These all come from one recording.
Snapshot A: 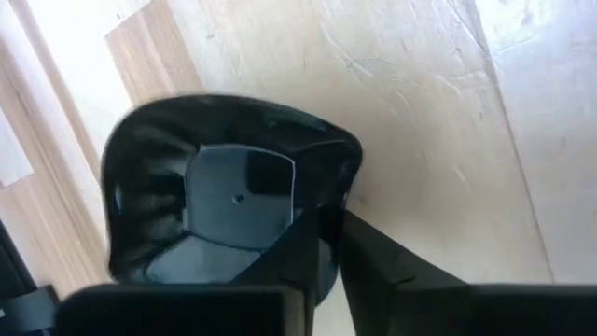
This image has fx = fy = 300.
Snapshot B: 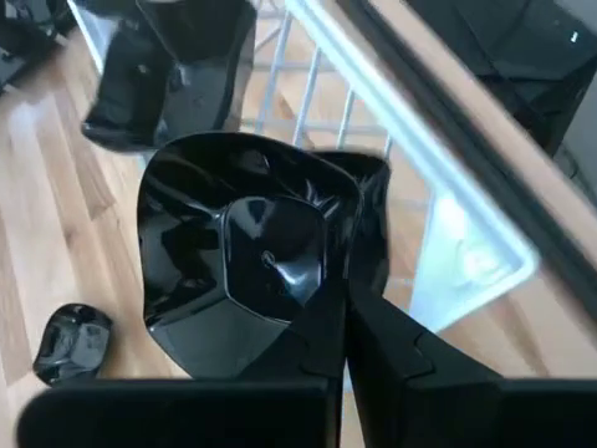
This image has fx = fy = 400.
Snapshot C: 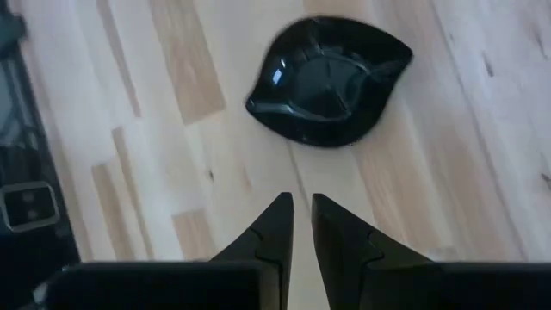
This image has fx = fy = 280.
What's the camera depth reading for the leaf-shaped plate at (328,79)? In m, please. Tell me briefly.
It's roughly 0.186 m from the lens.
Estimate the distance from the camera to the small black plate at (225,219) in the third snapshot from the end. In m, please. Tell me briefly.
Estimated at 0.115 m.
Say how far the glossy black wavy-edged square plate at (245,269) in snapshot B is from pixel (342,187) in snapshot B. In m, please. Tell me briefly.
About 0.041 m.
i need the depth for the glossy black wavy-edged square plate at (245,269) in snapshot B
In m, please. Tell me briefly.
I'd say 0.131 m.
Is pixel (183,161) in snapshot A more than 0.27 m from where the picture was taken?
no
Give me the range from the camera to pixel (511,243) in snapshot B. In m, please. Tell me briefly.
I'd estimate 0.157 m.
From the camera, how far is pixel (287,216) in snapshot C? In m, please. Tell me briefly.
Roughly 0.083 m.
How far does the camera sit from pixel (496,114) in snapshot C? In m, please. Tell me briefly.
Estimated at 0.176 m.
